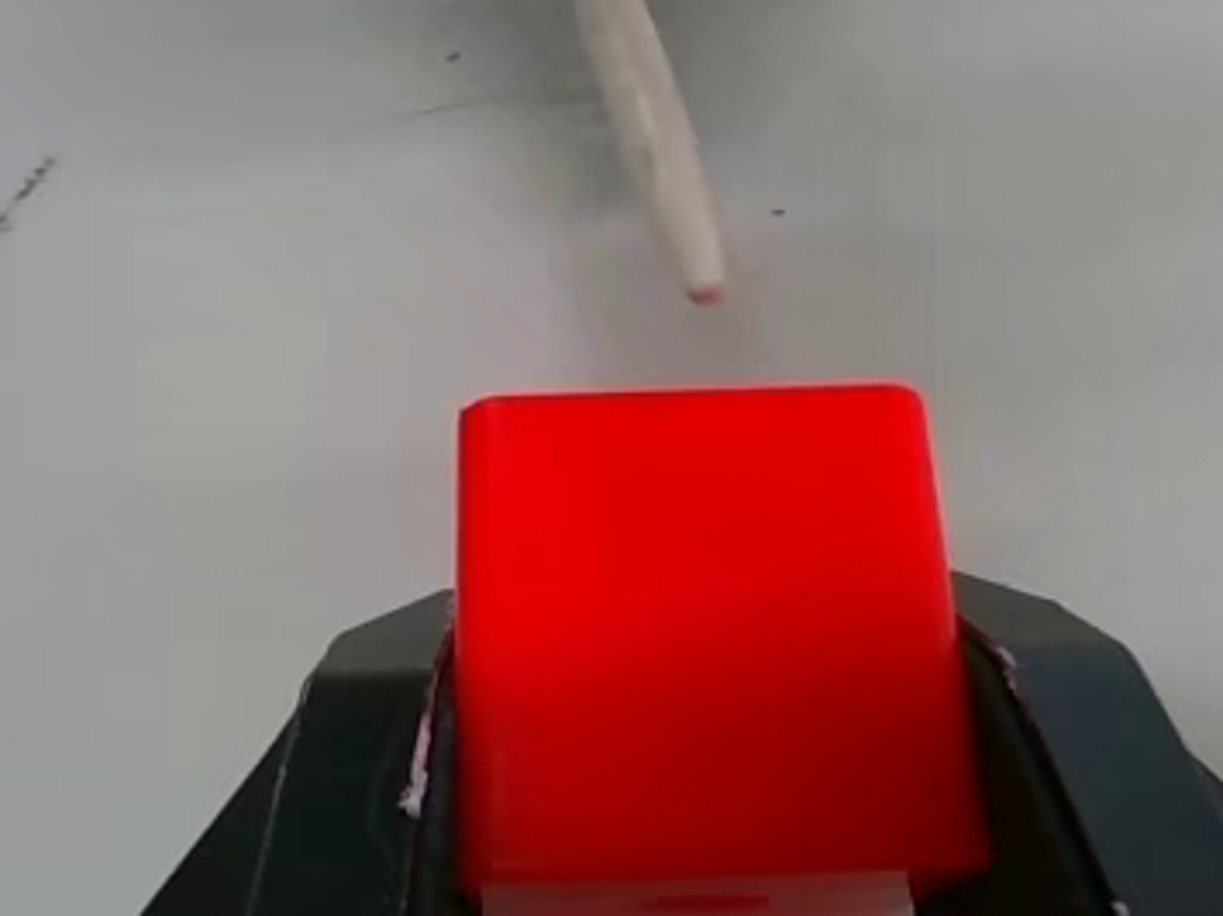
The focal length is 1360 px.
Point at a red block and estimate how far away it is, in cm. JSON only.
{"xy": [707, 618], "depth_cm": 7.6}
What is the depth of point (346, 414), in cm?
11.7
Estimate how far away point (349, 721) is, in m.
0.074
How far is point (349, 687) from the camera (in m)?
0.077
